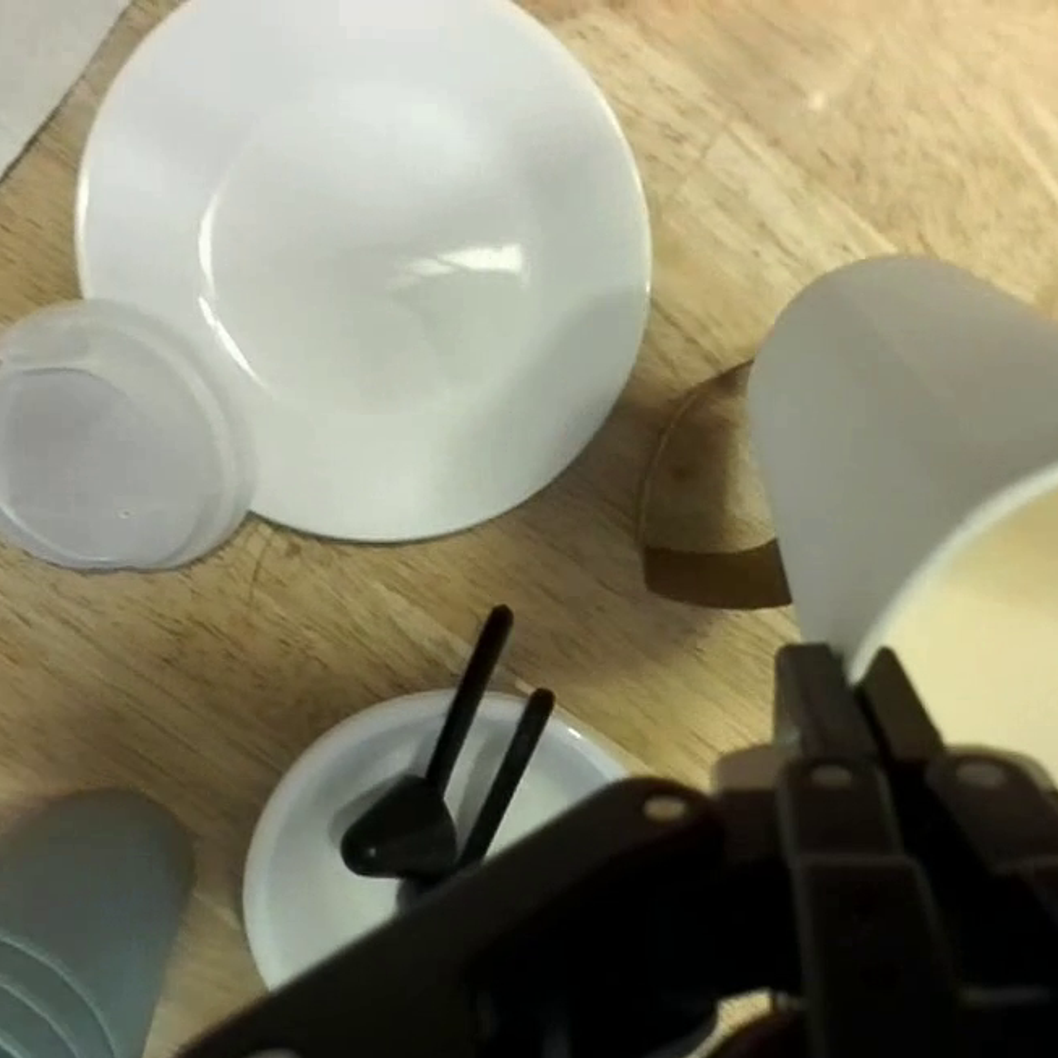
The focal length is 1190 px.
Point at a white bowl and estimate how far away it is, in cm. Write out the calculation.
Pixel: (363, 208)
Endpoints: (80, 270), (648, 270)
Size in the image = 648 − 80 = 568 px
Real size ≈ 17.3 cm
Depth = focal length × real size / size in the image = 1190 × 17.3 / 568 = 36.2 cm
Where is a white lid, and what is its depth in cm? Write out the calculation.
Pixel: (104, 443)
Endpoints: (34, 553), (180, 341)
Size in the image = √((180 − 34)² + (553 − 341)²) = 257 px
Real size ≈ 8.1 cm
Depth = focal length × real size / size in the image = 1190 × 8.1 / 257 = 37.5 cm
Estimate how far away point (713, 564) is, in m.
0.40
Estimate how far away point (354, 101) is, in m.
0.36
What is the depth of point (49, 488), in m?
0.36
